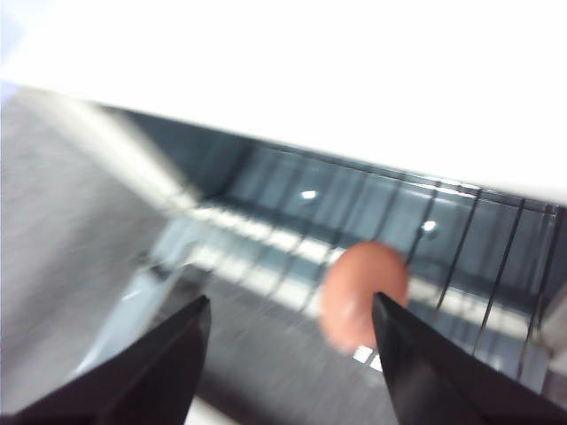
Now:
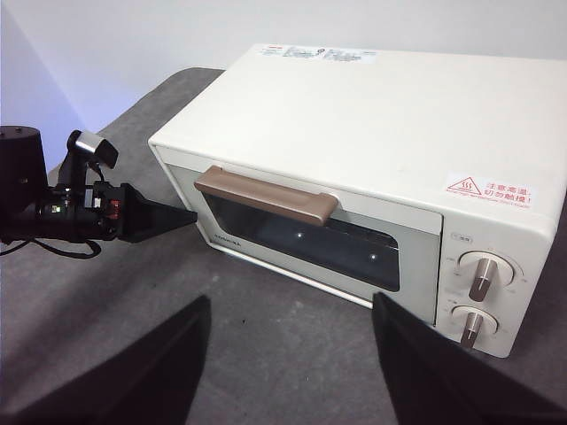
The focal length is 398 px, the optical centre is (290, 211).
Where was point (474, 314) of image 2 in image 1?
out of view
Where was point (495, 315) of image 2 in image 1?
out of view
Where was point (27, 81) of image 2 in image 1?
out of view
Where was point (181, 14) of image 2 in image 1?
out of view
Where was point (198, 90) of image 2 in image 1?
out of view
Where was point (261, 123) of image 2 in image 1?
[204, 15]
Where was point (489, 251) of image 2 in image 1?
out of view
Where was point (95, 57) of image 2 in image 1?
out of view
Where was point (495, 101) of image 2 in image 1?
out of view
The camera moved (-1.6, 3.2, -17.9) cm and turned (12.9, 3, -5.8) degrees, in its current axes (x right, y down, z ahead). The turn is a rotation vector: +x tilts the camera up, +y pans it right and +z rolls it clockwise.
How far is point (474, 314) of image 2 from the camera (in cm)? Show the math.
Match in image 1: out of view, so can't triangulate
Estimated depth ≈ 32.5 cm
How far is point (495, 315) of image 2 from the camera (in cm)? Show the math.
Match in image 1: out of view, so can't triangulate
Estimated depth ≈ 31.6 cm
